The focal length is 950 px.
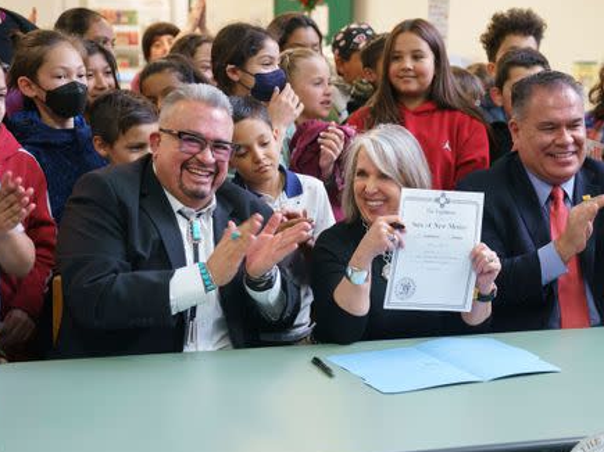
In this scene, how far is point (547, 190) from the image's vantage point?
10.0 feet

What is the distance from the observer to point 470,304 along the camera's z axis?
2571mm

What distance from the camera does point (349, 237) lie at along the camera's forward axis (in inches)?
110

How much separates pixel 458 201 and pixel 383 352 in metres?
0.45

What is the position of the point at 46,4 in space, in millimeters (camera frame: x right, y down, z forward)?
(-1897, -1647, 7204)

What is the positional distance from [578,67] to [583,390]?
538 centimetres

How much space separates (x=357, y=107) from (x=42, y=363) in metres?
2.69

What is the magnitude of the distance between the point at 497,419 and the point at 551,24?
5.74 metres

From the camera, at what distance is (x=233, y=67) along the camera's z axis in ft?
13.2

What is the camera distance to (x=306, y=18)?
5117mm

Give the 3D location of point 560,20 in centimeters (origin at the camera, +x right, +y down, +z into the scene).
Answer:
(197, -157, 716)

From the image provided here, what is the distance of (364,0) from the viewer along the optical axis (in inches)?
333

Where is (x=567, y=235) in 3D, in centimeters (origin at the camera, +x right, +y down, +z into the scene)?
(79, 3, 280)

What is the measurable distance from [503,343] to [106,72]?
2557 millimetres

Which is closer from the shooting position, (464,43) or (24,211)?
(24,211)

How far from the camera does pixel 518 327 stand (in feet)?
9.63

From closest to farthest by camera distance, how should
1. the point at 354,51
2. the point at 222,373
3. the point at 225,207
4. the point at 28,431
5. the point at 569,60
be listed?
the point at 28,431, the point at 222,373, the point at 225,207, the point at 354,51, the point at 569,60

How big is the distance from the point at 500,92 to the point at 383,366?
2392 millimetres

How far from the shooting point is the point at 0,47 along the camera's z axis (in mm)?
4265

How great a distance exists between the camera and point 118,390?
217 cm

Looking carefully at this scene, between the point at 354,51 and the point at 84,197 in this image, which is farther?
the point at 354,51

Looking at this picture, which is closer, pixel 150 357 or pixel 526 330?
pixel 150 357

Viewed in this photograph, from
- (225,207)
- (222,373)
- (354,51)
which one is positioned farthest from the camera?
(354,51)
